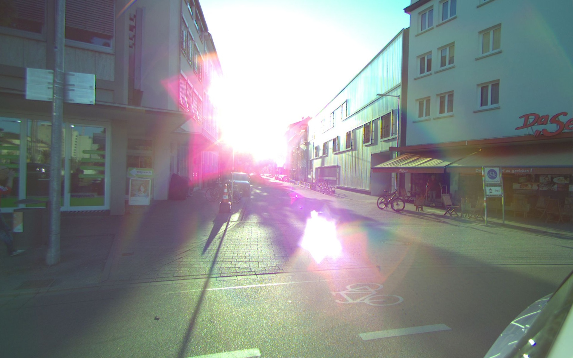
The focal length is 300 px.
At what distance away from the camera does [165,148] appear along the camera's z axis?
47.6 ft

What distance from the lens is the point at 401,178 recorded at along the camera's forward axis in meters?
20.8

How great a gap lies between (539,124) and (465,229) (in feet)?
28.5

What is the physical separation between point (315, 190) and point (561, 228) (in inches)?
884

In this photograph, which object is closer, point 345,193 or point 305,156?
point 345,193

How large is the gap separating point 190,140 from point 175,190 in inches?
118

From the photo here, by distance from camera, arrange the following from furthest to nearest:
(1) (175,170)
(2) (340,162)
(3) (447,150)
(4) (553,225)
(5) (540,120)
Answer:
(2) (340,162) > (3) (447,150) > (1) (175,170) > (5) (540,120) > (4) (553,225)

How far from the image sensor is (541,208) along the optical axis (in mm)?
13355

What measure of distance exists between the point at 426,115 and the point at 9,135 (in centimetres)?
2123

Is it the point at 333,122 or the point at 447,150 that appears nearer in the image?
the point at 447,150

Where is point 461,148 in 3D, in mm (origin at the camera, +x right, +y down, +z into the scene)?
(10051, -1458, 16684)

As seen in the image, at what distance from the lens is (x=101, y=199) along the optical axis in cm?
957

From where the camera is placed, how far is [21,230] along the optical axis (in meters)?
4.50

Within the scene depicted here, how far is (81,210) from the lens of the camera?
30.4ft

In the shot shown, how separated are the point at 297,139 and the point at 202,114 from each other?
5199 cm

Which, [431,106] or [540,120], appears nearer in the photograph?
[540,120]

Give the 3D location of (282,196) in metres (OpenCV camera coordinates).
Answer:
(-0.03, 1.55, 22.70)

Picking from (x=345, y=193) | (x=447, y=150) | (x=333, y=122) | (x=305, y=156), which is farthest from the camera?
(x=305, y=156)

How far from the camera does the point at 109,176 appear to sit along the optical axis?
9636 millimetres

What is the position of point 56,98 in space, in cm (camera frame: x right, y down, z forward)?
(-371, -122, 485)

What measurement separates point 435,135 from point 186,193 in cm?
1528

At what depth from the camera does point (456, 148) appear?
17192mm

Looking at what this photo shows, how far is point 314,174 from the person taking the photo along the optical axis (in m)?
52.0
